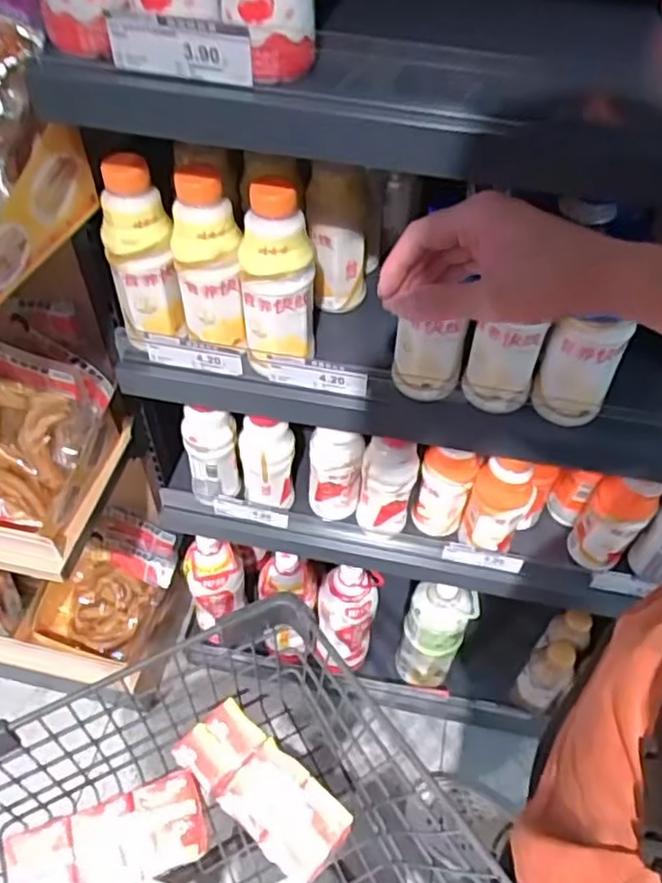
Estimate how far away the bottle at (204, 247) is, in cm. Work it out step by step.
Edges: (203, 166), (211, 346)
True span: about 17.0 cm
Span in pixels = sqrt((211 - 203)^2 + (346 - 166)^2) = 180 px
Focal length: about 680 px
Depth = focal length * true span / span in pixels = 680 * 17.0 / 180 = 64.2 cm
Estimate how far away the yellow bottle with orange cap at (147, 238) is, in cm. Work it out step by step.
Edges: (118, 152), (160, 336)
True span: about 17.8 cm
Span in pixels = sqrt((160 - 118)^2 + (336 - 152)^2) = 189 px
Depth = focal length * true span / span in pixels = 680 * 17.8 / 189 = 64.0 cm
